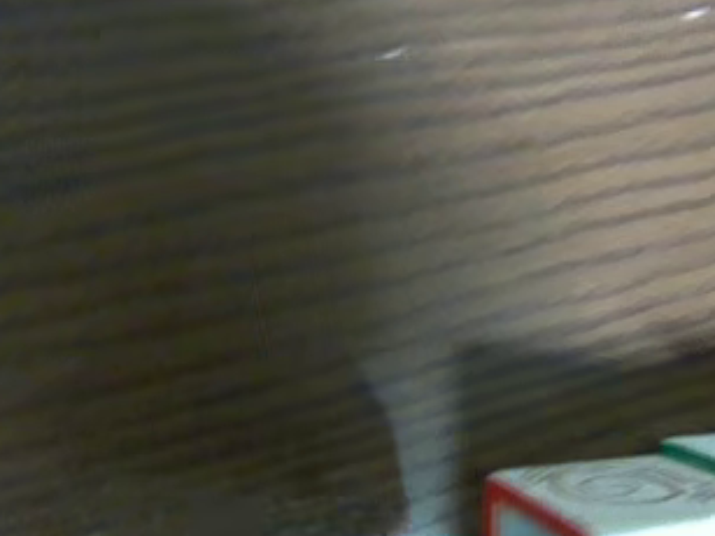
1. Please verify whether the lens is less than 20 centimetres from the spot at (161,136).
Yes
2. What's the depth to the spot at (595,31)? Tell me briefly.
11.4 centimetres, roughly.
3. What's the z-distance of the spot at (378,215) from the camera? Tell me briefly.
10.6 centimetres.
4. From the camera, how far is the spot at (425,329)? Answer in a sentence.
I'd say 10.8 centimetres.
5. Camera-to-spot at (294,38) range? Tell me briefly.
Estimated at 10.3 centimetres.
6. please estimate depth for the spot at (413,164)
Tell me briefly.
About 10.7 centimetres from the camera.
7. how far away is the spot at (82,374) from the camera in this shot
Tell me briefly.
9.6 centimetres or so.
